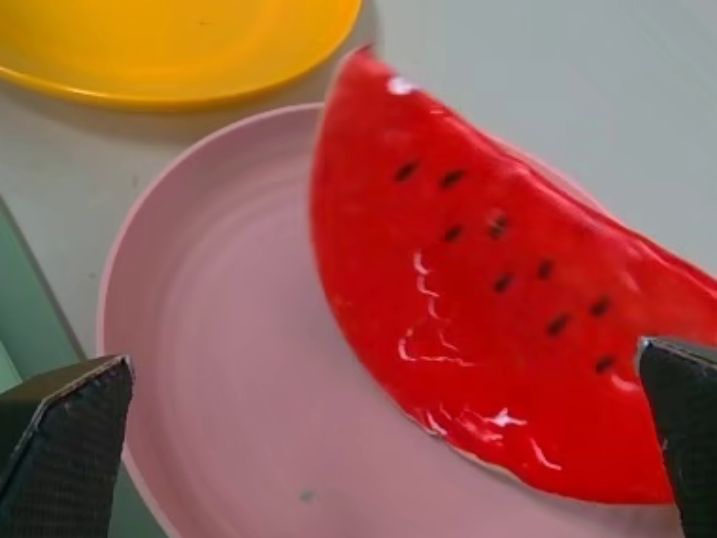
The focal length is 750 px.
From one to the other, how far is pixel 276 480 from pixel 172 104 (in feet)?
0.458

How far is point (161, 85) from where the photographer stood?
276mm

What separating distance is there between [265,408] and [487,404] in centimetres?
6.5

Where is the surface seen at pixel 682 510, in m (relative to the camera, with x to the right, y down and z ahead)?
(0.040, 0.030, 0.092)

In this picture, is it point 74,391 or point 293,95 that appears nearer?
point 74,391

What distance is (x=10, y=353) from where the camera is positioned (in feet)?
0.651

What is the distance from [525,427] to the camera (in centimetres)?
21.6

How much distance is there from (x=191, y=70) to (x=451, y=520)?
190 millimetres

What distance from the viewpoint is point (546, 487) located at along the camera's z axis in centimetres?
21.6

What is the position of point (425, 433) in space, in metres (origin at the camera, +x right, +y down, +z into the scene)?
(0.020, 0.050, 0.224)

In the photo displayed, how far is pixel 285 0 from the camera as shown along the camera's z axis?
333 millimetres

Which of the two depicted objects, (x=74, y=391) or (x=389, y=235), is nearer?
(x=74, y=391)

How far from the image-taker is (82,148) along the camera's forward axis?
9.92 inches

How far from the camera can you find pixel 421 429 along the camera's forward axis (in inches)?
8.81

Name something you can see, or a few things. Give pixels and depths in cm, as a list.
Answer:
- seeded watermelon wedge (512, 295): 21.1 cm

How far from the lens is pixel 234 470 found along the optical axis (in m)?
0.196

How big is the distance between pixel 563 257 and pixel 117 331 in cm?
12.3

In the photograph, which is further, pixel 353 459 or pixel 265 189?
pixel 265 189
